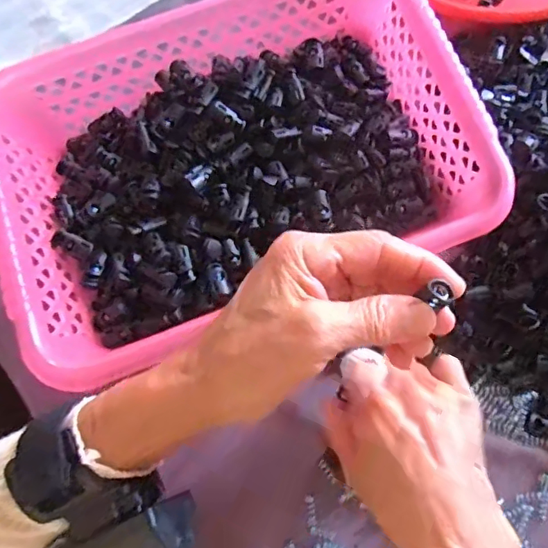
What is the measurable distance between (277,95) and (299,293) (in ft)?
0.656

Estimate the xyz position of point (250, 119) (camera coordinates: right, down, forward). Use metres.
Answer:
(-0.016, -0.111, 0.374)

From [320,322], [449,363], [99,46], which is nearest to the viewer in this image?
[320,322]

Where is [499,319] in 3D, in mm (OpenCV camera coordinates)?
(153, 30, 353)

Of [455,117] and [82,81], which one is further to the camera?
[82,81]

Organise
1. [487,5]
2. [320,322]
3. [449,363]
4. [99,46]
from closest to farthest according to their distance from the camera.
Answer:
[320,322]
[449,363]
[99,46]
[487,5]

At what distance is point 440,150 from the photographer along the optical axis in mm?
361

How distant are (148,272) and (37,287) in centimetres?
6.5

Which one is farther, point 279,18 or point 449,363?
point 279,18

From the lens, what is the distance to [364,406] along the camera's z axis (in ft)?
0.929

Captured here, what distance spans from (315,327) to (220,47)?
25.6 centimetres

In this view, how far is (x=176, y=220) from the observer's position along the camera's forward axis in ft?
1.228

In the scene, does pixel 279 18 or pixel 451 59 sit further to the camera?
pixel 279 18

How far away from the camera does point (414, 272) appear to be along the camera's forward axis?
0.236 m

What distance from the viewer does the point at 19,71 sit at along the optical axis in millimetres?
359

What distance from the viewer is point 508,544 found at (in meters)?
0.268

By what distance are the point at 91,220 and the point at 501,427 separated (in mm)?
308

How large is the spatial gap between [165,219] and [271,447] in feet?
0.555

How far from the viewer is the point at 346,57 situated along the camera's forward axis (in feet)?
1.328

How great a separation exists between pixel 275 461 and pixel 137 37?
0.991ft

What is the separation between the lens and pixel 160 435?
0.256m

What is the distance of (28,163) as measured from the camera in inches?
14.85

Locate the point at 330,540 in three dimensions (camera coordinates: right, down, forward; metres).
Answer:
(0.037, 0.168, 0.356)
